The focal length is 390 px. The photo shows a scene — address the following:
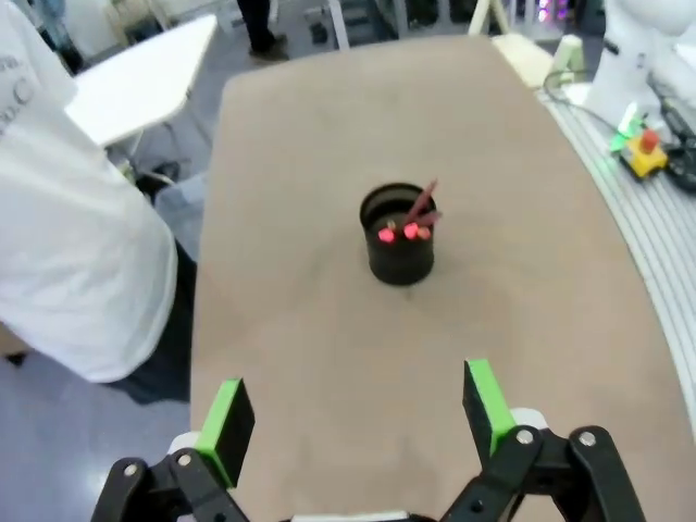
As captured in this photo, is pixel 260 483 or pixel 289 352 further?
pixel 289 352

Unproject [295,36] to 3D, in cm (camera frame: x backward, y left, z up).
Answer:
(-265.7, 42.3, 181.1)

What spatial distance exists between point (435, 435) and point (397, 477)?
2.39 inches

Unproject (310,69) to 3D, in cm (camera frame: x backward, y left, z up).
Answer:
(-75.6, 8.3, 42.6)

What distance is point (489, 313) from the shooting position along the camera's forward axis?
17.51 inches

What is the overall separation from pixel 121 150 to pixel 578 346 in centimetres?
258.9

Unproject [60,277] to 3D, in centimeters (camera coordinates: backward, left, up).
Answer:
(-41.4, 37.4, -0.8)

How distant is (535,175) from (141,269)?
61.7cm

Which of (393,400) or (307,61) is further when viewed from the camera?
(307,61)

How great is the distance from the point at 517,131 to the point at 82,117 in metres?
1.112

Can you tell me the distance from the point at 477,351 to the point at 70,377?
1.940m

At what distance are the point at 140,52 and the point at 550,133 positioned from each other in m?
1.224

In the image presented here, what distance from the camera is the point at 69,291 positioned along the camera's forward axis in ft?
1.420

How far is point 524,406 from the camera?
1.268 ft

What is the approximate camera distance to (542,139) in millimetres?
566

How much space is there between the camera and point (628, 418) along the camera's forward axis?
0.352m

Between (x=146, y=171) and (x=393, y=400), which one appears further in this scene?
(x=146, y=171)

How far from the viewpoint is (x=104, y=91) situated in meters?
0.941

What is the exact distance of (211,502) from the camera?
88 mm

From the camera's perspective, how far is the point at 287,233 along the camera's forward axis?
21.51 inches

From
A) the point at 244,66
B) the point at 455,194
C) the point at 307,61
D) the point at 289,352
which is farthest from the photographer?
the point at 244,66

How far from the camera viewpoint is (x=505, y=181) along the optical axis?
0.535 metres

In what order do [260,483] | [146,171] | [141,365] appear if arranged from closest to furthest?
[260,483]
[141,365]
[146,171]
